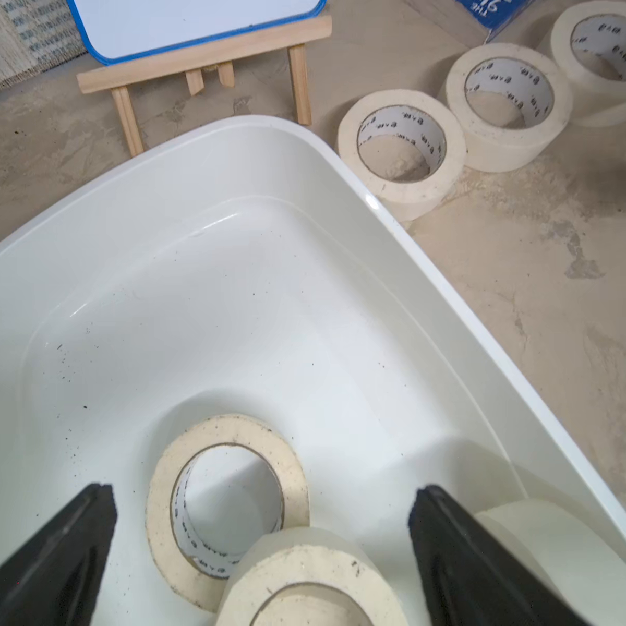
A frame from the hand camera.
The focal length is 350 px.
**Question:** For the pinched cream masking-tape roll @ (x=509, y=70) to reach the flat-lying roll @ (x=304, y=577), which vertical direction in the image does it need to move?
**Answer:** down

**Question:** Looking at the gripper camera image, is the pinched cream masking-tape roll @ (x=509, y=70) narrower than 4 centimetres? Return a boolean.
**Answer:** false

**Question:** Does the flat-lying roll @ (x=304, y=577) lie farther from the camera than the pinched cream masking-tape roll @ (x=509, y=70), or closer to it?
**Answer:** closer

**Question:** To put the pinched cream masking-tape roll @ (x=509, y=70) where the flat-lying roll @ (x=304, y=577) is, should it go right or left in the photo?
**Answer:** left

